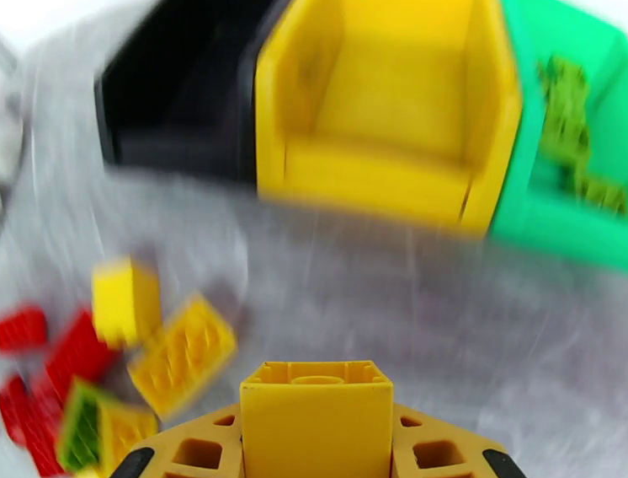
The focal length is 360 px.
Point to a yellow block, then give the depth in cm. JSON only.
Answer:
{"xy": [317, 423], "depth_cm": 5.6}

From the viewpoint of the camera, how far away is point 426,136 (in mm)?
212

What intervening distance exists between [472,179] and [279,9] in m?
0.138

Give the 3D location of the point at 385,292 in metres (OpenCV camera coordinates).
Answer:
(0.038, 0.029, 0.189)

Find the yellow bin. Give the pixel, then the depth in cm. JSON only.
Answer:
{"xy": [365, 183], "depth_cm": 16.7}

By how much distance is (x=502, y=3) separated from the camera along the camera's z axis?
152 mm

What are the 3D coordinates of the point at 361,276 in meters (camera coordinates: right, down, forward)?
(0.026, 0.021, 0.193)

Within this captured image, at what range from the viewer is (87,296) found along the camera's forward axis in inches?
8.44

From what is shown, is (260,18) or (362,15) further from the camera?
(260,18)

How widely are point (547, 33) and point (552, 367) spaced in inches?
9.07

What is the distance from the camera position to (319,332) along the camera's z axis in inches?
7.35

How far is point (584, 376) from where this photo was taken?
0.497 ft

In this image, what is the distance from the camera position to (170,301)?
0.669ft

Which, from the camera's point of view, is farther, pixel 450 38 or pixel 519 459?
pixel 450 38

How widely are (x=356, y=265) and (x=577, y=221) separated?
12.5cm

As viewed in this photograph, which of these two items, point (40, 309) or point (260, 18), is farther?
point (260, 18)

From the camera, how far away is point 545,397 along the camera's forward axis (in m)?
0.153

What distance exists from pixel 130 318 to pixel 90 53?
14.37 inches

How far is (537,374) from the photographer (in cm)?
15.9
